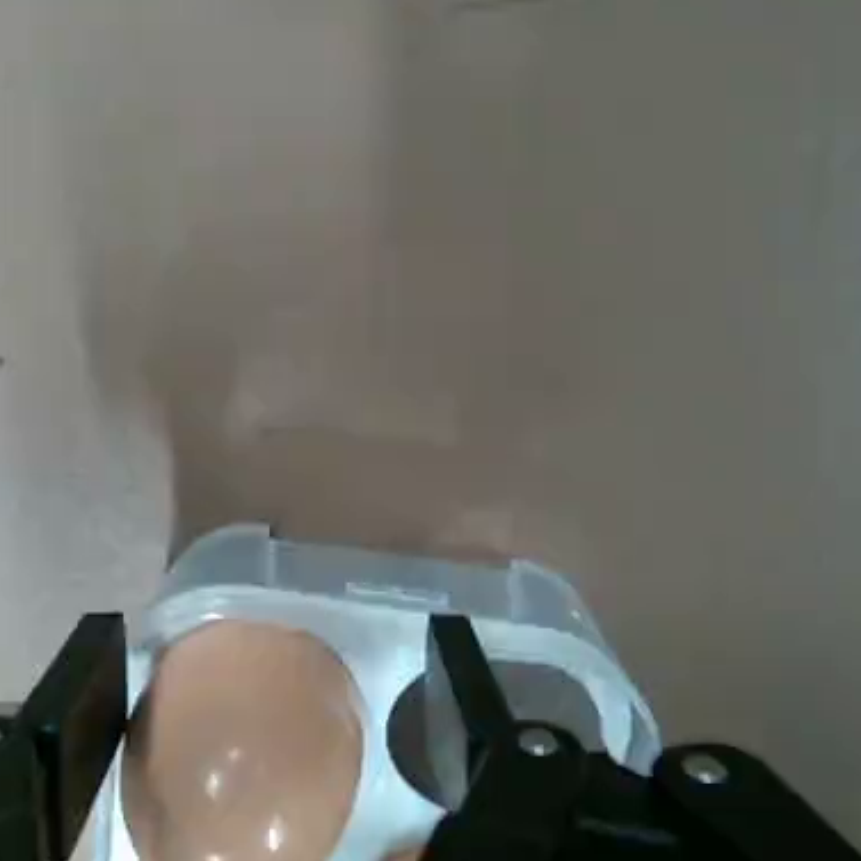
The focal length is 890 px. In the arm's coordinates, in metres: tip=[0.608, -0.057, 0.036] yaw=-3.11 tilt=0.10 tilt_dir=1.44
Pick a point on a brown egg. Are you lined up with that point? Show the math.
Brown egg: at (247, 731)
Spot straight below the gripper: (281, 653)
Offset right in the image ≈ -0.003 m
Offset up in the image ≈ -0.001 m
Image right, in the arm's axes = (cos(yaw), sin(yaw)) = (cos(-3.11), sin(-3.11)) = (-1.000, -0.032)
Image up, in the arm's axes = (-sin(yaw), cos(yaw)) = (0.032, -1.000)
Move = offset right · image right + offset up · image up = -0.003 · (-1.000, -0.032) + (-0.001) · (0.032, -1.000) = (0.003, 0.001) m
New position = tip + move = (0.608, -0.057) + (0.003, 0.001) = (0.611, -0.056) m
Length of the move = √(0.003² + 0.001²) = 0.003 m
Lined up (within 0.02 m)? 0.003 < 0.02, so yes
